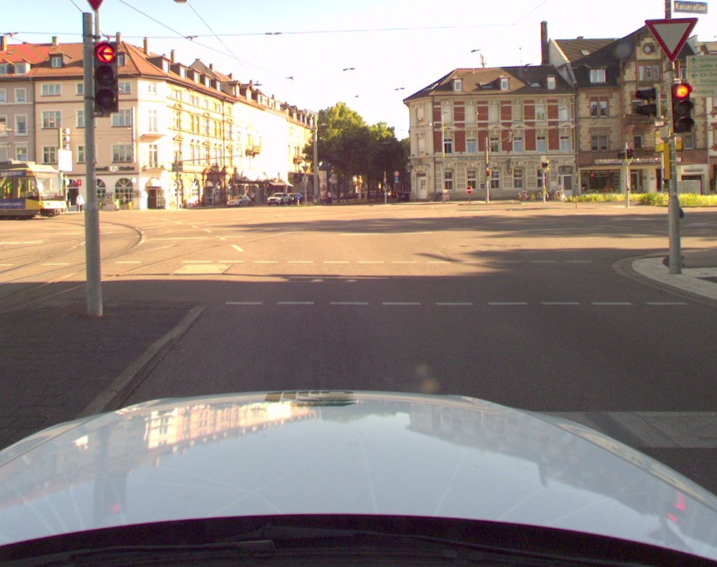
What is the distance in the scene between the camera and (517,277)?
9.24 metres

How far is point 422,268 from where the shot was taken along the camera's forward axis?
1007 centimetres

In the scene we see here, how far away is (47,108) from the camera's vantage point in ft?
173

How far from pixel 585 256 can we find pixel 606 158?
5067 cm

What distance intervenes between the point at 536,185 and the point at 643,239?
4584 centimetres

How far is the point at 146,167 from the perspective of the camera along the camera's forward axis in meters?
54.7

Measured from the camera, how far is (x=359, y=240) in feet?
49.0

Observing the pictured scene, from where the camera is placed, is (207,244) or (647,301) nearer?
(647,301)

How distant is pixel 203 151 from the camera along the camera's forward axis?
6482cm

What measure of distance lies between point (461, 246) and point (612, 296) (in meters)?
5.93

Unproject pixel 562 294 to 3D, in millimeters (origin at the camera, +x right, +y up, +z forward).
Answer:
(2785, -99, 7979)

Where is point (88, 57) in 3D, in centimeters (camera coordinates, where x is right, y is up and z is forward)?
(-317, 258, 570)

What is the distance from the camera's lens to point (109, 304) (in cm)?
669

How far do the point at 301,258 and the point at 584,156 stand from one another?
5515 centimetres

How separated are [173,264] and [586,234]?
12.0m

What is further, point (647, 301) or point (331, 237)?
point (331, 237)

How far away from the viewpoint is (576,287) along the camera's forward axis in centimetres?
851

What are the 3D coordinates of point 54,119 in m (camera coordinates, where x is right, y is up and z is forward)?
(-32.77, 17.02, 52.98)

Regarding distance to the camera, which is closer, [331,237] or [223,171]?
[331,237]

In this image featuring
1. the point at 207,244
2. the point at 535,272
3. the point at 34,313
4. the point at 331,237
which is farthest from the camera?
the point at 331,237

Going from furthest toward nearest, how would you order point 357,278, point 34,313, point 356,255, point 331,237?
1. point 331,237
2. point 356,255
3. point 357,278
4. point 34,313

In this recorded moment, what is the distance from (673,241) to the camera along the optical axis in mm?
14579

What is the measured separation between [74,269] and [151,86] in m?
51.6
